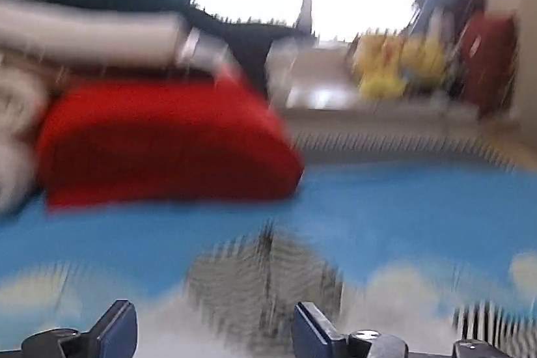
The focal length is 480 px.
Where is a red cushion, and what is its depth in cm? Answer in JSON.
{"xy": [114, 141], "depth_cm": 95.9}
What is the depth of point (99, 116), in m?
0.936
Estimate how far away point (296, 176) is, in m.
1.052
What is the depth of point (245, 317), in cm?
64.8
